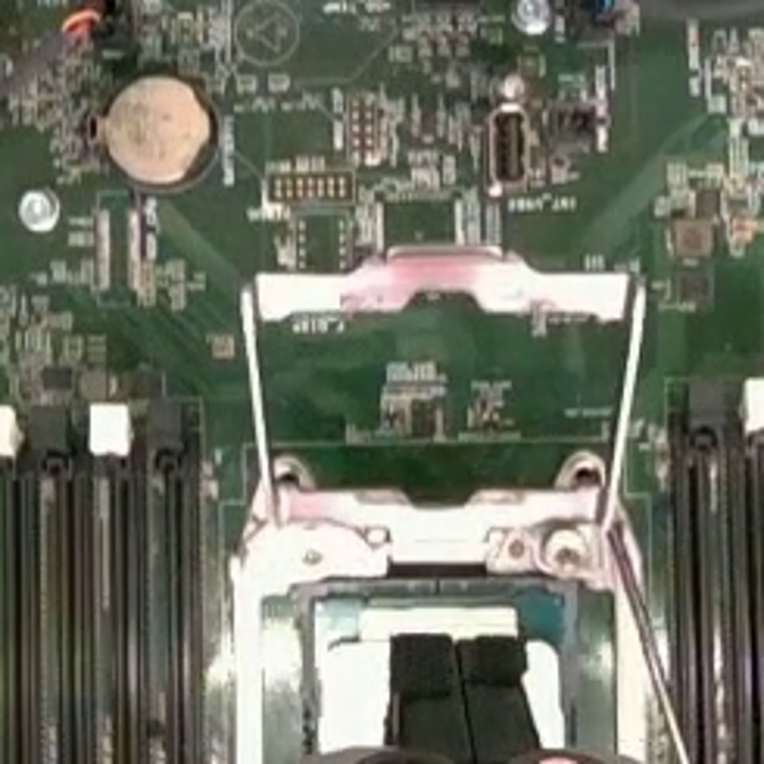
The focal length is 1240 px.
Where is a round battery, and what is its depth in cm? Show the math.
Pixel: (163, 129)
Edge pixels: (127, 81), (193, 180)
Apparent size = sqrt((193 - 127)**2 + (180 - 81)**2) = 119 px
Physical size ~ 2.3 cm
Distance = focal length * physical size / apparent size = 1240 * 2.3 / 119 = 24.0 cm
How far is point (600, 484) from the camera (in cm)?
22.8
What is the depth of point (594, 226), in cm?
23.4
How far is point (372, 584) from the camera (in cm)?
22.6
